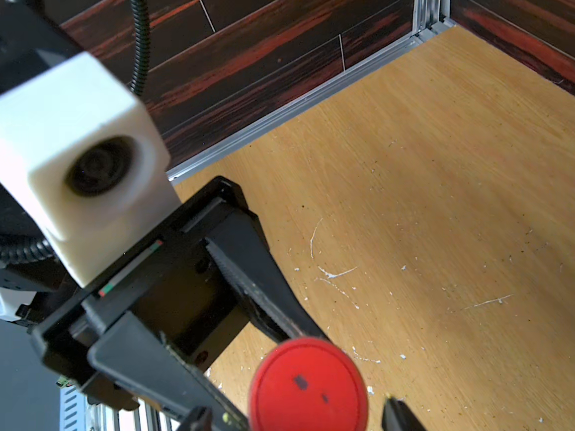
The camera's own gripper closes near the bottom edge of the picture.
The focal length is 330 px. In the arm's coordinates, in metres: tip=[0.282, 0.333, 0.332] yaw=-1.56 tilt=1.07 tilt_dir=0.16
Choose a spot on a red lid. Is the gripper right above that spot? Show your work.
Red lid: at (307, 390)
Spot straight below the gripper: (291, 421)
Offset right in the picture ≈ 0.006 m
Offset up in the picture ≈ 0.006 m
Picture right, in the arm's axes = (cos(yaw), sin(yaw)) = (cos(-1.56), sin(-1.56)) = (0.011, -1.000)
Picture up, in the arm's axes = (-sin(yaw), cos(yaw)) = (1.000, 0.011)
Move = offset right × picture right + offset up × picture up = 0.006 × (0.011, -1.000) + 0.006 × (1.000, 0.011) = (0.006, -0.006) m
Target = tip + move = (0.282, 0.333) + (0.006, -0.006) = (0.288, 0.327) m
Length of the move = √(0.006² + (-0.006)²) = 0.008 m
Lined up (within 0.02 m)? 0.008 < 0.02, so yes
